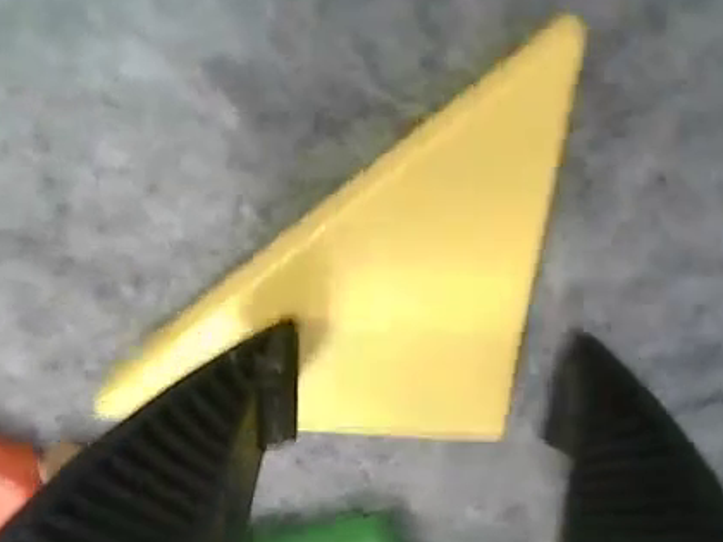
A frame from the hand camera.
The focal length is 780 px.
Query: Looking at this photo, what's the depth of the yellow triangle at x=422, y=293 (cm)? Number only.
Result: 11.5
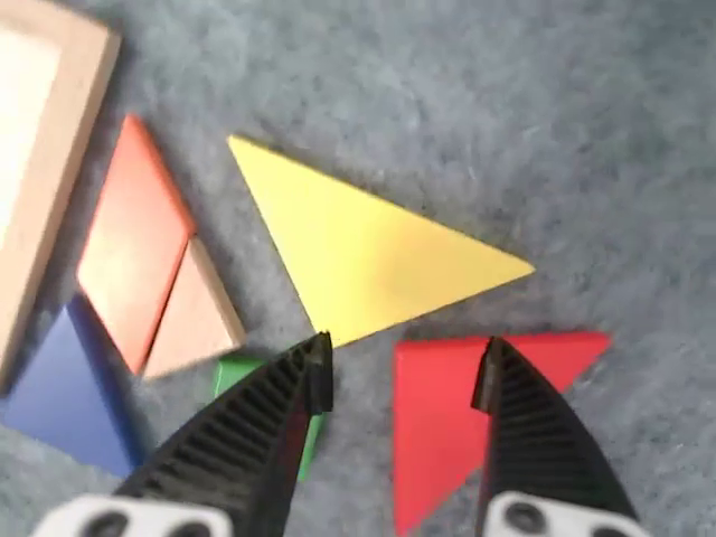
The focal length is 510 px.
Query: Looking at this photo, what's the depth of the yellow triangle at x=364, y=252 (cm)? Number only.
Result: 14.6
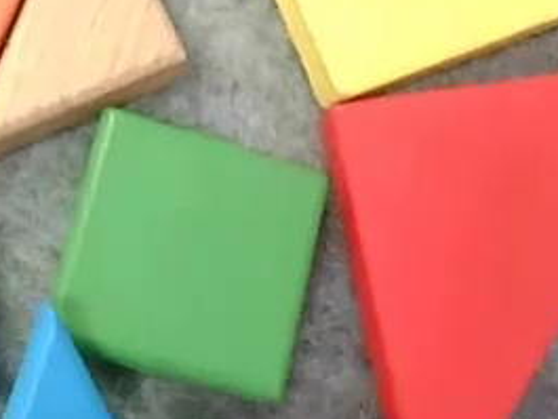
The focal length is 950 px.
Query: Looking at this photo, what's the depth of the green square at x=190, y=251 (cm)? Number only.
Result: 13.3
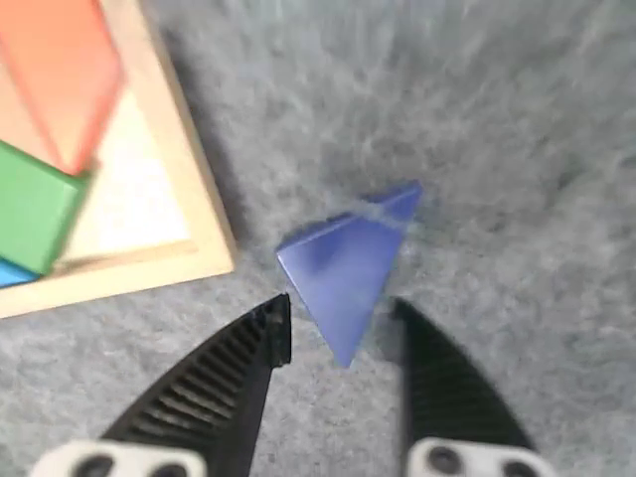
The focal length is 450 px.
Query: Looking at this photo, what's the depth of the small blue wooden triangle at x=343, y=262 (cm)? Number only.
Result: 13.2
